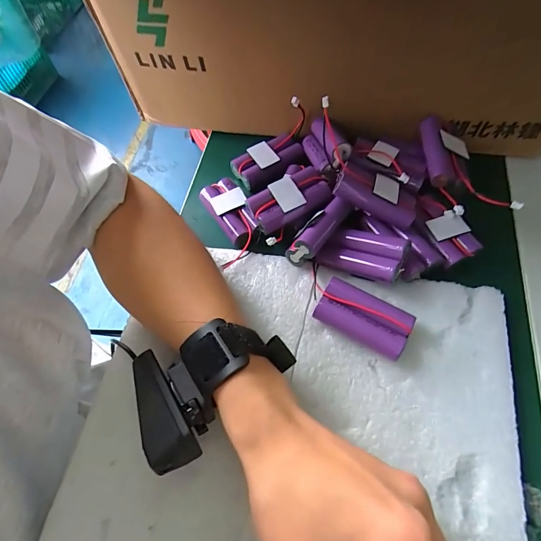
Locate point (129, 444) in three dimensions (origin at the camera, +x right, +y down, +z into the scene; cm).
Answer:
(-9.4, 11.6, 22.8)

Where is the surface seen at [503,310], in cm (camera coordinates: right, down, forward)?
(17.1, 3.0, 26.0)

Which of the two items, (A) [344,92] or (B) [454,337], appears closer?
(B) [454,337]

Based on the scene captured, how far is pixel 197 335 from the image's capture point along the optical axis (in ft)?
0.665

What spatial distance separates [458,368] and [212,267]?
187mm

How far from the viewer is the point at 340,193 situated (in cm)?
28.0

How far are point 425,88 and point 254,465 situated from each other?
11.47 inches

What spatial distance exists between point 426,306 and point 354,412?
97 millimetres

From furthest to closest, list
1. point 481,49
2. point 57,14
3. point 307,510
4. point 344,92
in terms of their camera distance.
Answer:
point 57,14 > point 344,92 > point 481,49 > point 307,510

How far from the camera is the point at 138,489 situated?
0.706 ft

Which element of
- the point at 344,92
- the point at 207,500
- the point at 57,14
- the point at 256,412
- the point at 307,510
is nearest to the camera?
the point at 307,510

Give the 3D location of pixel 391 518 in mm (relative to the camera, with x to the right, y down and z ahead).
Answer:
(51, 105, 147)

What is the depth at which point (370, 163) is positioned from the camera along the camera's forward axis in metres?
0.299

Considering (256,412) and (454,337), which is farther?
(454,337)

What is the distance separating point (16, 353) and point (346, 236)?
0.249 meters

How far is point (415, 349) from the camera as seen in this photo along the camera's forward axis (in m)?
0.250

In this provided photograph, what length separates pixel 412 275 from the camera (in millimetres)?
274

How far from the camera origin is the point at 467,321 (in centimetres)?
26.0

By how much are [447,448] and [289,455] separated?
11.7cm

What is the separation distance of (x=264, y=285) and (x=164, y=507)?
16.4 centimetres

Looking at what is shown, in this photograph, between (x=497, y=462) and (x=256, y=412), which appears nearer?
(x=256, y=412)

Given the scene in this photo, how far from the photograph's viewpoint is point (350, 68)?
0.256m

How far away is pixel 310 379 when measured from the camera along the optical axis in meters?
0.244
